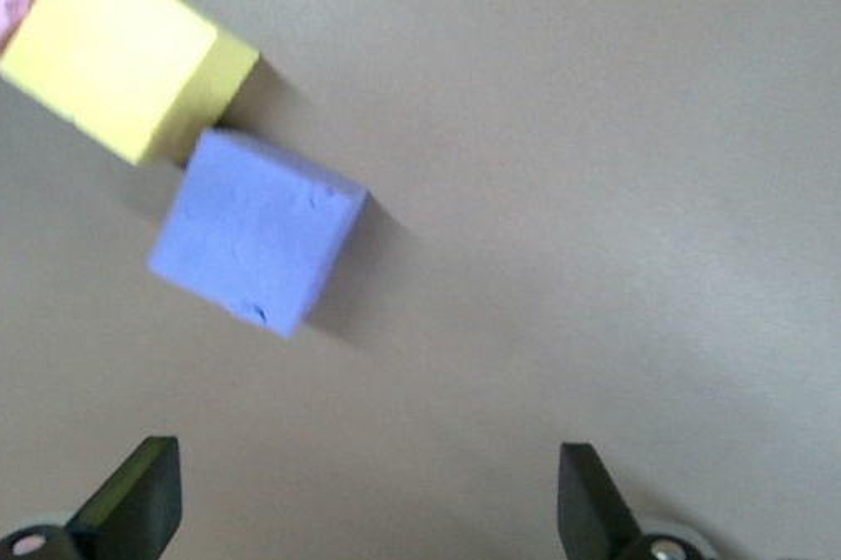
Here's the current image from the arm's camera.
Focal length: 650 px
How far left or right of the fingertips is the yellow block at [115, 44]? Use metres. Round it. Positive means left.

0.10

How far left or right of the fingertips is the purple block at [256, 230]? Use metres. Round it. Positive means left.

0.05

What forward distance along the approach axis separates the fingertips from the purple block at [256, 230]? Use metres. Round it.

0.09

